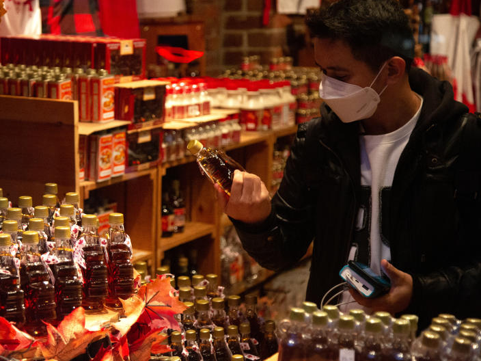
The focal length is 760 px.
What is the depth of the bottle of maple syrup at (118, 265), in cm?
186.5
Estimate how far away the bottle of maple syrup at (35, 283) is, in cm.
167.9
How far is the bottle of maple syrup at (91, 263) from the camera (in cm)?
180.5
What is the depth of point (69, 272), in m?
1.719
